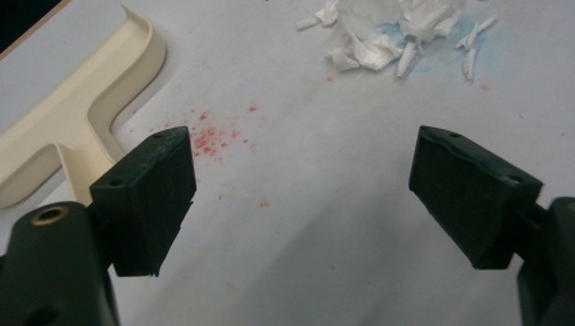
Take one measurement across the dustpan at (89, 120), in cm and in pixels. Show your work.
Real size ≈ 15.1 cm
Endpoints: (9, 205), (164, 42)
Size in pixels = √((164 - 9)² + (205 - 42)²) = 225 px
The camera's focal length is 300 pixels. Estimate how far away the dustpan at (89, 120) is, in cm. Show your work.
Distance from the camera = focal length × real size / size in pixels = 300 × 15.1 / 225 = 20.1 cm
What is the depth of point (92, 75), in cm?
24.1
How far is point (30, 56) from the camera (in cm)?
30.8
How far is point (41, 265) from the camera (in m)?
0.05
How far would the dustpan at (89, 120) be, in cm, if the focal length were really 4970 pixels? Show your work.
Distance from the camera = focal length × real size / size in pixels = 4970 × 15.1 / 225 = 333.5 cm
